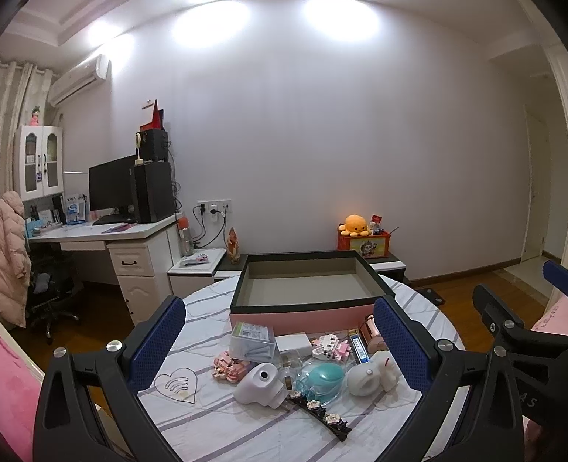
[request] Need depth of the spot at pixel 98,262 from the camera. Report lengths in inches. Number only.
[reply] 65.4
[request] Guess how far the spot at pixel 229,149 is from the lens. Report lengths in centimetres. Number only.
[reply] 142.6
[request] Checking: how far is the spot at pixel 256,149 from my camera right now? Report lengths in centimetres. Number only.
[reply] 143.3
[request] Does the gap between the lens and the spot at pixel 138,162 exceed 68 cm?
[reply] Yes
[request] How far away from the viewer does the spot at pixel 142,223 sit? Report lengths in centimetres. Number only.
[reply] 119.2
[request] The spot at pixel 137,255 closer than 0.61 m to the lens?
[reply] No
